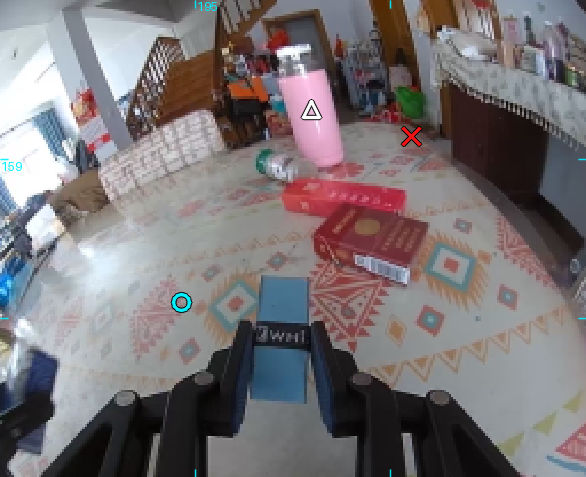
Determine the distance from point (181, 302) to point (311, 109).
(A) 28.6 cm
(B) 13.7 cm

A

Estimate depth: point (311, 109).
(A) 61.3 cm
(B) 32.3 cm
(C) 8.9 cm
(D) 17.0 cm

B

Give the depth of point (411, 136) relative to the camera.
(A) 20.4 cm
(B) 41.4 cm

B

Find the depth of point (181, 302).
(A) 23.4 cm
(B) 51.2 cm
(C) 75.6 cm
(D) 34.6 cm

A

